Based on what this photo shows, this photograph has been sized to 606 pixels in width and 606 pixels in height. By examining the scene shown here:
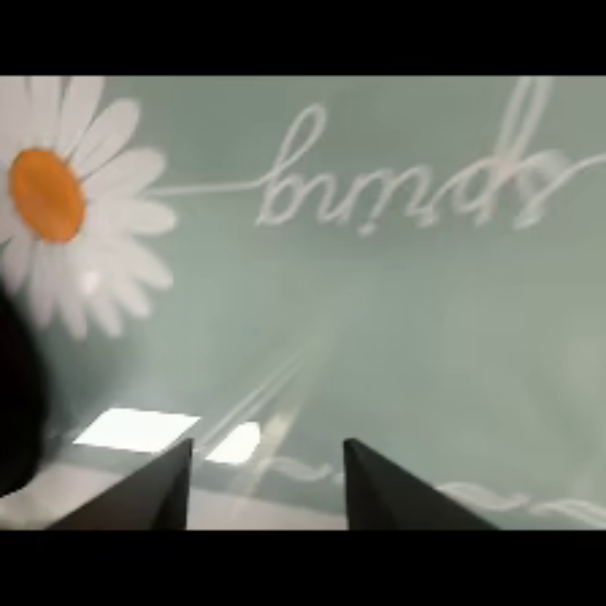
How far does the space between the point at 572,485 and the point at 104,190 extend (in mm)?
211

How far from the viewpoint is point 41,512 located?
1.203 feet

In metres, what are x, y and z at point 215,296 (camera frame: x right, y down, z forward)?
(-0.020, -0.017, 0.253)

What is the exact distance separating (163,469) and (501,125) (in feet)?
0.456

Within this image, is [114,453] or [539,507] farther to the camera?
[114,453]

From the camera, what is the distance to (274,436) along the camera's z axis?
0.266m

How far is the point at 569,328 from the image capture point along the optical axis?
0.196 m

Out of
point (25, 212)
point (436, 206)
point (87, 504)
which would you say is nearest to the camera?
point (87, 504)

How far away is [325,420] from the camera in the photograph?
0.251 m

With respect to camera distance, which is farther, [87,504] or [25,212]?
[25,212]

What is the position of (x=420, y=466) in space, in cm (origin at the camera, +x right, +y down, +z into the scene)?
(6.1, 5.0, 23.9)

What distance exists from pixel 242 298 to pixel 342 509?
100 mm

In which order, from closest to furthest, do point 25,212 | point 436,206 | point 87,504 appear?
1. point 87,504
2. point 436,206
3. point 25,212

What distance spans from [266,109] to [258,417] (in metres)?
0.125

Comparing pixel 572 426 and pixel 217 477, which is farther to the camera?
pixel 217 477

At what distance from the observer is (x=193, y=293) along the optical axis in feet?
0.845

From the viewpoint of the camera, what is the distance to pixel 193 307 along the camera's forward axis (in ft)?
0.853

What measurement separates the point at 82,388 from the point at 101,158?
0.384 ft

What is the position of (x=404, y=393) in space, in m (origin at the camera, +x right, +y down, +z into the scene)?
(0.053, 0.021, 0.230)

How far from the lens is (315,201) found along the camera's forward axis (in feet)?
0.717

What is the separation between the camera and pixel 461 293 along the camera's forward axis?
0.680 ft

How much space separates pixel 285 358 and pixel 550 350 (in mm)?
97

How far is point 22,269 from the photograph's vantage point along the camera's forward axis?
29.8 centimetres
